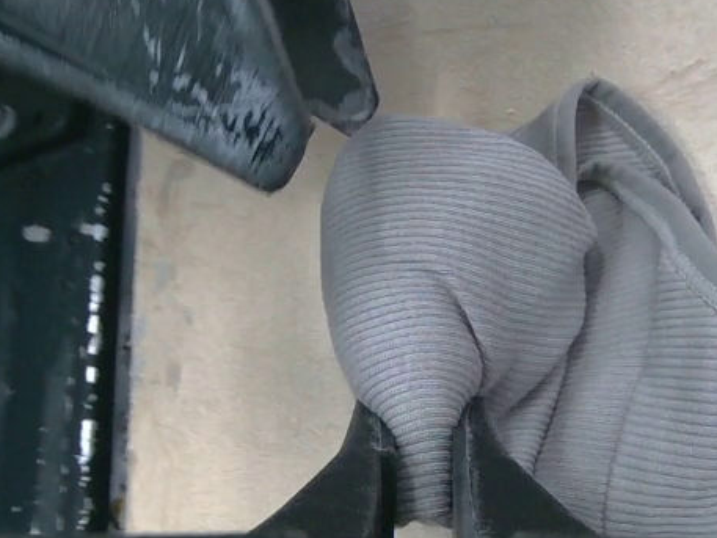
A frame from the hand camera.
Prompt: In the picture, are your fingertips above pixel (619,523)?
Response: Yes.

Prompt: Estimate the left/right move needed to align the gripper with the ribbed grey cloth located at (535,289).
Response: 2.2cm to the right to line up with the ribbed grey cloth located at (535,289).

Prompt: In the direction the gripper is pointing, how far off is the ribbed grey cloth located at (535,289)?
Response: 1.3cm ahead.

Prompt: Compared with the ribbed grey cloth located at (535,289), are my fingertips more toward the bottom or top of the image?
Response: The fingertips are nearer the bottom of the image than the ribbed grey cloth located at (535,289).

